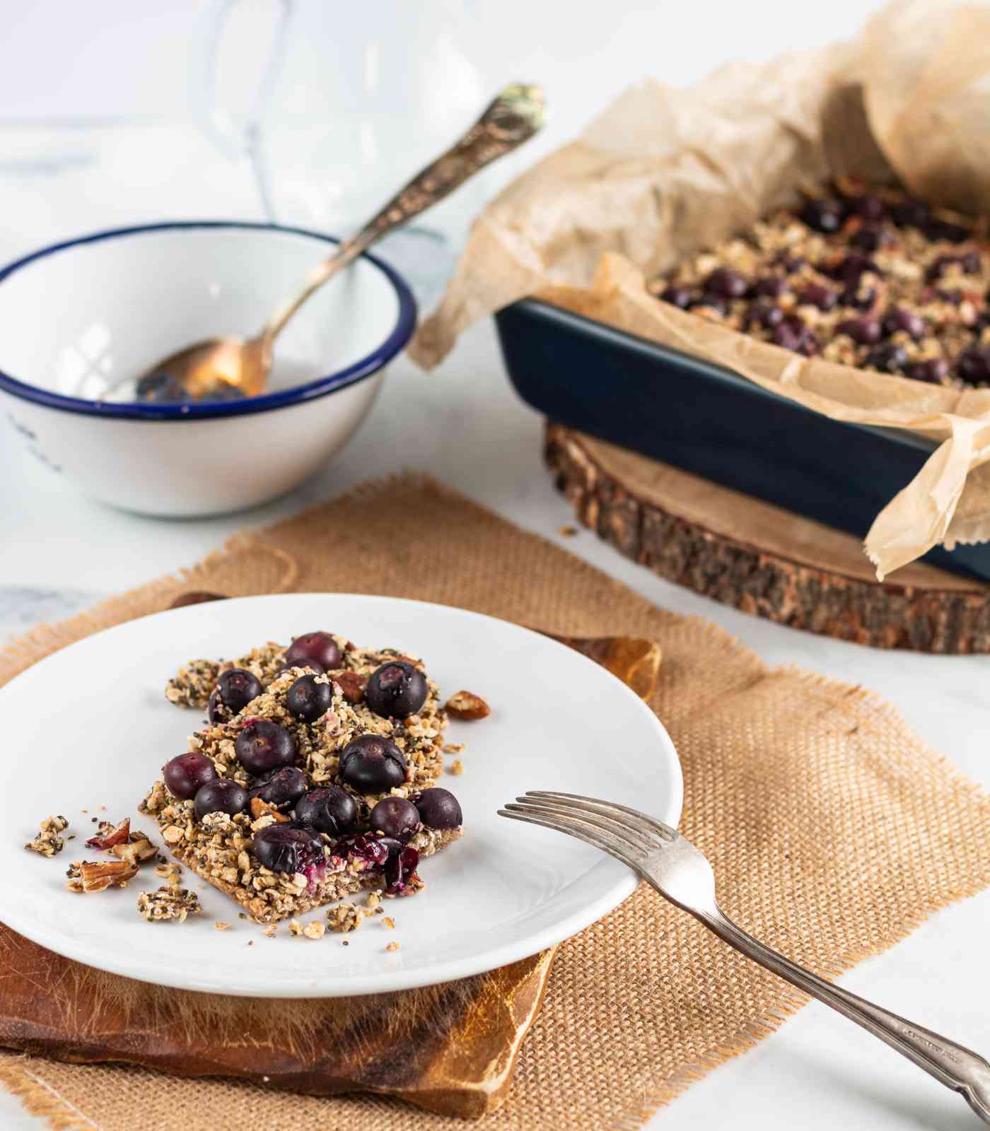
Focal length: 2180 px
larger camera distance the blueberry at x=288, y=847 or the ornate spoon handle at x=435, y=182	the ornate spoon handle
the blueberry at x=288, y=847 real-world length	1.6 centimeters
the chopped pecan at x=100, y=874 long side	1.6 centimeters
